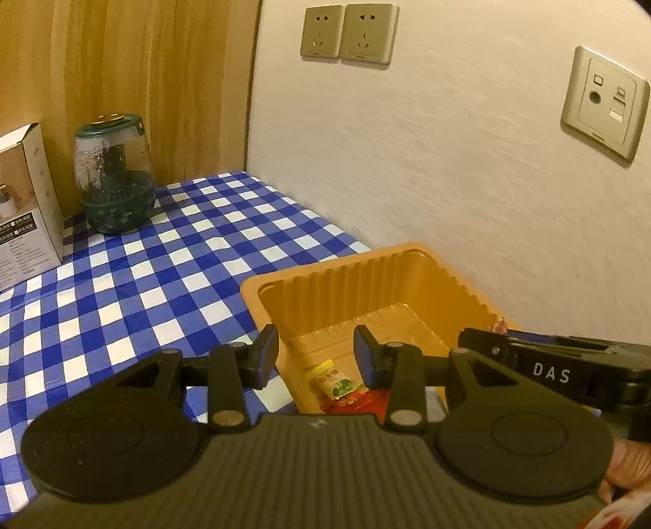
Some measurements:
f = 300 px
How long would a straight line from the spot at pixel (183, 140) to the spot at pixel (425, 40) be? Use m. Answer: They're about 0.435 m apart.
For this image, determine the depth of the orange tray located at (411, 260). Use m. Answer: Approximately 0.328 m.
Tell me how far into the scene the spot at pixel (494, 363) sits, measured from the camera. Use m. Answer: That's 0.080 m.
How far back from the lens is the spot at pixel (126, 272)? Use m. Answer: About 0.327 m from the camera.
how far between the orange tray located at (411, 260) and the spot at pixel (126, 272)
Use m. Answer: About 0.344 m, straight-line.
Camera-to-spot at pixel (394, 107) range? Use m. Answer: Maybe 0.334 m.
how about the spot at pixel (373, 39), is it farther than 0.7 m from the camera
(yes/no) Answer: no
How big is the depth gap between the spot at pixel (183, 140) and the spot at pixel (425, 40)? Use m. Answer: I'd say 0.226 m.
